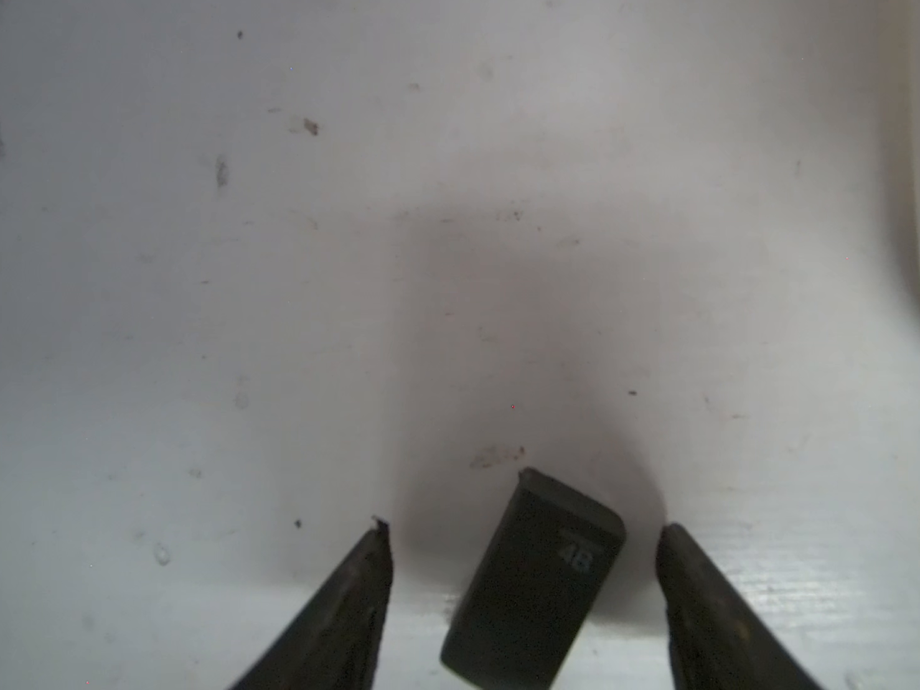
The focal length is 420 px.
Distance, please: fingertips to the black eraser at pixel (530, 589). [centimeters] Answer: ~0.8 centimeters.
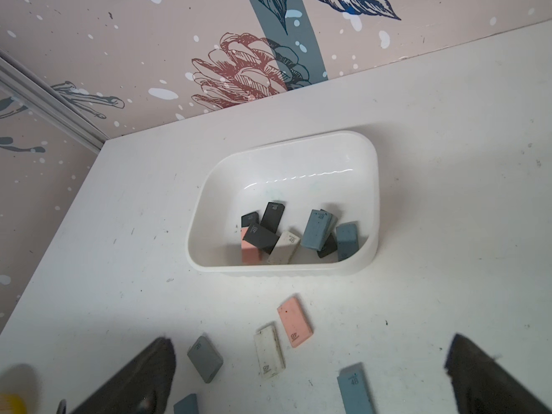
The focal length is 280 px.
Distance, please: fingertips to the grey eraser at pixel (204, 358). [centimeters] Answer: ~30.1 centimeters.
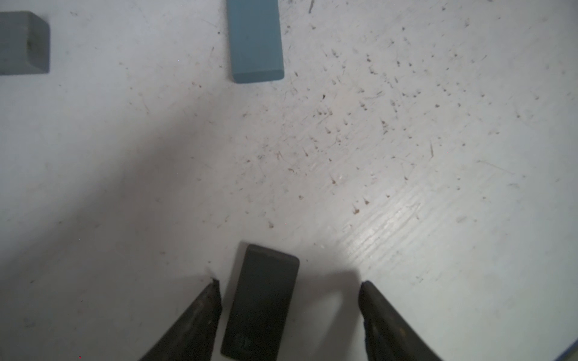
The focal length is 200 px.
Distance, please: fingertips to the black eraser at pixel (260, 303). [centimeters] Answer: ~1.4 centimeters.
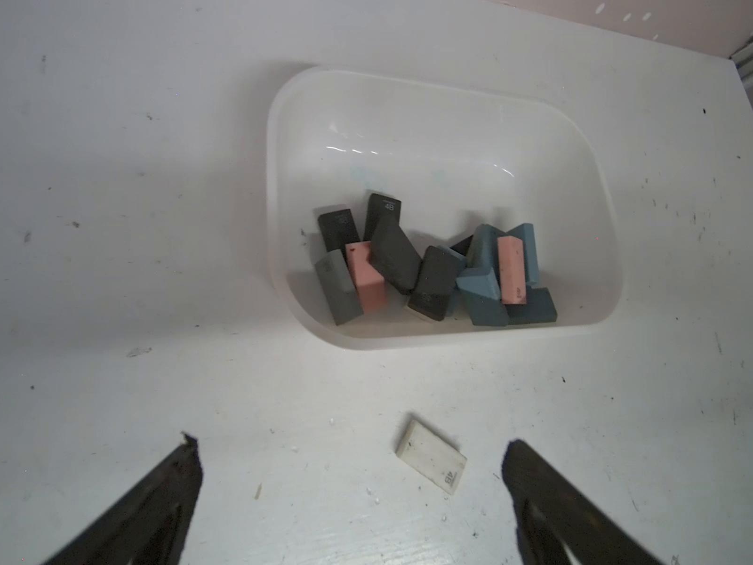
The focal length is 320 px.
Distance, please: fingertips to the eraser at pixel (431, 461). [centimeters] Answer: ~14.5 centimeters.
